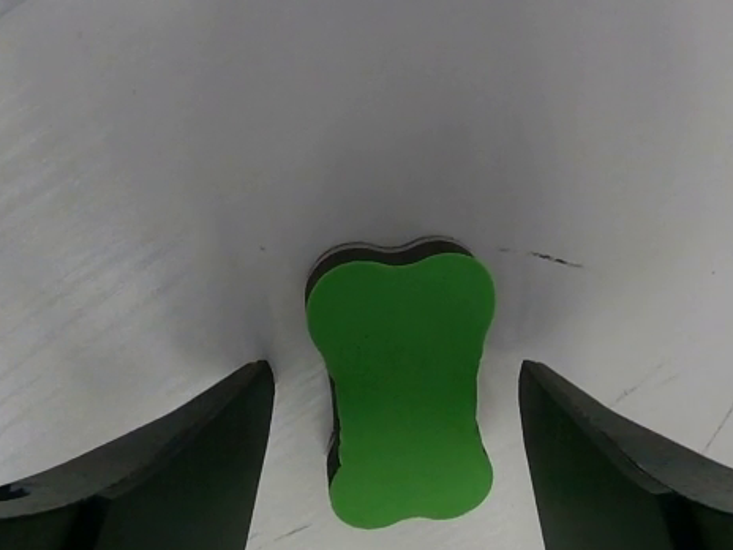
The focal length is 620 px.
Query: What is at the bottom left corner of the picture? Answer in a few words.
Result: A dark gripper finger
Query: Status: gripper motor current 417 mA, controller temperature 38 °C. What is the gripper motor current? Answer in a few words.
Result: 417 mA
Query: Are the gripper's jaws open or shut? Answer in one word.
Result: Open
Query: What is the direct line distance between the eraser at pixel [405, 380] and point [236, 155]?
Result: It's about 64 millimeters.
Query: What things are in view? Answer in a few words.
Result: Green bone-shaped eraser, two gripper fingers, pale scuffed surface
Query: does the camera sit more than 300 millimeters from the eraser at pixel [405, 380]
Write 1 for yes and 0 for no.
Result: 0
